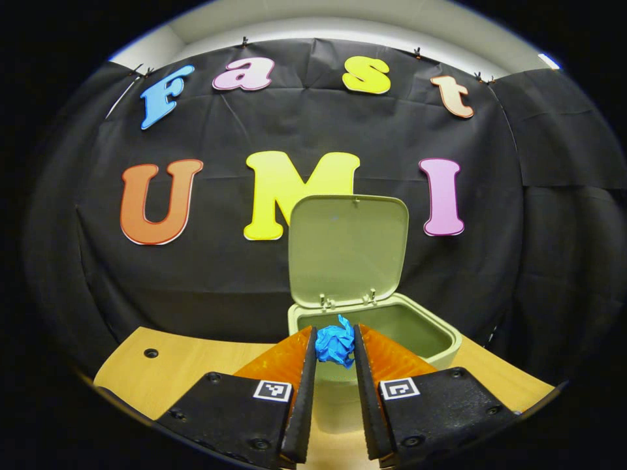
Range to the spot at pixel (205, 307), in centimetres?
51.3 centimetres
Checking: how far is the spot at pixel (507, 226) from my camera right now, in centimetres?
52.3 centimetres
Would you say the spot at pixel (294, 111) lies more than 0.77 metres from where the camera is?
no
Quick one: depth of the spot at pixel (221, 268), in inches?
20.7 inches
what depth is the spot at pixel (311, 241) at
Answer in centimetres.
28.5 centimetres
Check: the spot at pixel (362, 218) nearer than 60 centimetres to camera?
yes
